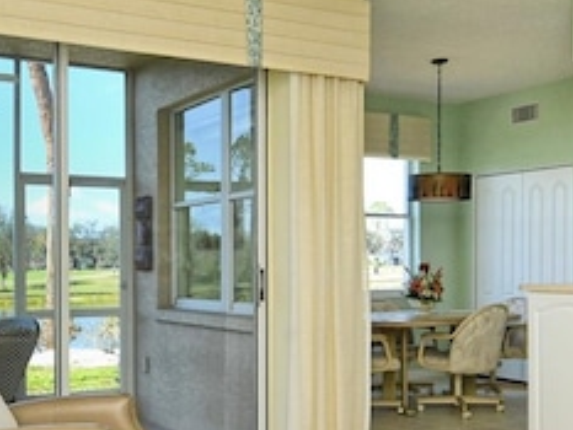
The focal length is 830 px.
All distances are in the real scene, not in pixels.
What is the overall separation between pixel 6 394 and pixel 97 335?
59cm

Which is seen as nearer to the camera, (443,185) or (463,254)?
(443,185)

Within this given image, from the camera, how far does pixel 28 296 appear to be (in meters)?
3.90

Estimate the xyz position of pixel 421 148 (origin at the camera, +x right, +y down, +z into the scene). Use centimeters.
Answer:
(128, -63, 829)

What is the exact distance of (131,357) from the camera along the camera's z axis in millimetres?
4350

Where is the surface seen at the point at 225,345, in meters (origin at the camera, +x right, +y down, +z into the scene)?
(-0.36, 0.75, 4.70)

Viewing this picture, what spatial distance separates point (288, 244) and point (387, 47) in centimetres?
248

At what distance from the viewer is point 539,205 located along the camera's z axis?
794 centimetres

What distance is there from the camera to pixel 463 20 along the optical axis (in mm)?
5741

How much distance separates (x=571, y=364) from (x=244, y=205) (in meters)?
1.98

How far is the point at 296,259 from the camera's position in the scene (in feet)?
14.8

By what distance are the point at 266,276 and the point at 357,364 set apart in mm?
714

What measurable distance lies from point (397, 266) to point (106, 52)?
15.9 ft

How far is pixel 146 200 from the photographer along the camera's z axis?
4.44m

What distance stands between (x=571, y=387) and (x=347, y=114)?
1920 millimetres

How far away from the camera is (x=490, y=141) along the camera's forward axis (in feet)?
27.7

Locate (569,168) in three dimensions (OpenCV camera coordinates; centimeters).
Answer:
(247, -39, 768)

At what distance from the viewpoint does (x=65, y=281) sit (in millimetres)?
3998

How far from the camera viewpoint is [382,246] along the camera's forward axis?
833 centimetres
